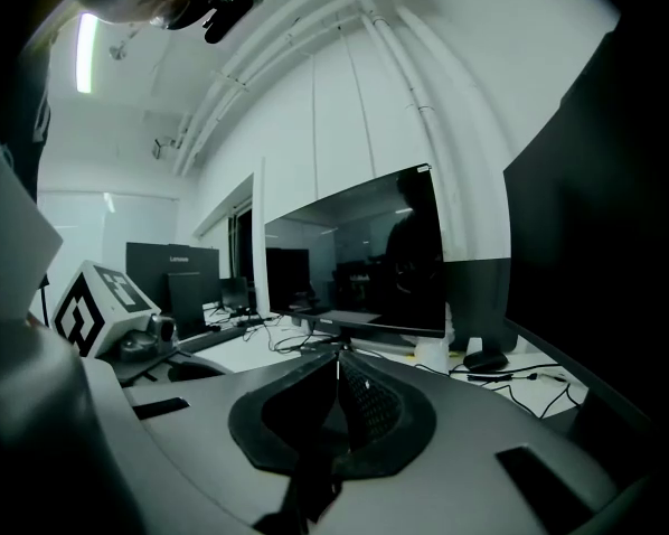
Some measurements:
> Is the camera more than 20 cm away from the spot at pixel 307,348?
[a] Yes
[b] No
a
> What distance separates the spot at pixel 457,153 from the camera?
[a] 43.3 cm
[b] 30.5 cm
a
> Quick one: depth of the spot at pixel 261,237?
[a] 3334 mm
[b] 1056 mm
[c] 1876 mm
b
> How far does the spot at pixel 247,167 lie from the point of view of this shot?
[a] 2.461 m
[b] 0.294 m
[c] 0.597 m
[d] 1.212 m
d
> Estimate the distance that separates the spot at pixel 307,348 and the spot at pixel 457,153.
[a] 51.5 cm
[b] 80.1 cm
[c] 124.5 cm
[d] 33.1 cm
b
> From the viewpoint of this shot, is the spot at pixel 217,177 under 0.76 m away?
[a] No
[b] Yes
a
